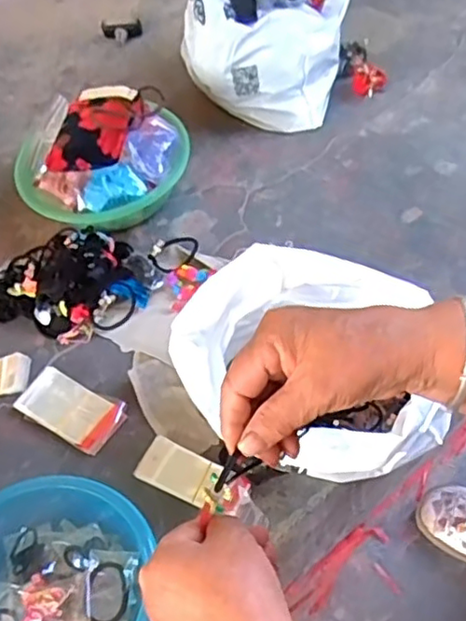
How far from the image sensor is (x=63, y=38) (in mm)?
1320

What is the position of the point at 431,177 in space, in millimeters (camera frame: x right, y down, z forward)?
(291, -187, 944)

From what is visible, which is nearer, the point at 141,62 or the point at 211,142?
the point at 211,142

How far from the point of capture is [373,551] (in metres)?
0.786

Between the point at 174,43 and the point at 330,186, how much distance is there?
0.489 m

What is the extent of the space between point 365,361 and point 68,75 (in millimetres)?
1078

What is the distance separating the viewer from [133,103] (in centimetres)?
94.6

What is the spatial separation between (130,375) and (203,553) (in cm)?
48.7

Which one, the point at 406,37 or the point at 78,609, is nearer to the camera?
the point at 78,609

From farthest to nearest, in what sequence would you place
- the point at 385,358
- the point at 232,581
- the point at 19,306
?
the point at 19,306
the point at 385,358
the point at 232,581

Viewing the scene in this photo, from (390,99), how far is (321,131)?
12.9 cm

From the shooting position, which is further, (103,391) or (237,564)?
(103,391)

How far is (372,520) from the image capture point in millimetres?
811

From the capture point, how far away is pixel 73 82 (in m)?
1.216

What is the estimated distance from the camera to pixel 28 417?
2.508 feet

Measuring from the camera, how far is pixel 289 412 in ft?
1.068

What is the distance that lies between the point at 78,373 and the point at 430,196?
547mm

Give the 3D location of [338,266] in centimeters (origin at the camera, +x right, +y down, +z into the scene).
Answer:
(10.9, -4.1, 65.2)

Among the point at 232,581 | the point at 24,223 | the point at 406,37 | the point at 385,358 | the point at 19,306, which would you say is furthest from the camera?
the point at 406,37

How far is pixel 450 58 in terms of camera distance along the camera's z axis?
1.100m

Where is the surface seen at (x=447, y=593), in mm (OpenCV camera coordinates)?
(277, 364, 740)

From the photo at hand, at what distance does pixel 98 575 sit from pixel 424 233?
607 millimetres

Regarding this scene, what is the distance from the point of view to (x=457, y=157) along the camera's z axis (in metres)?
0.962
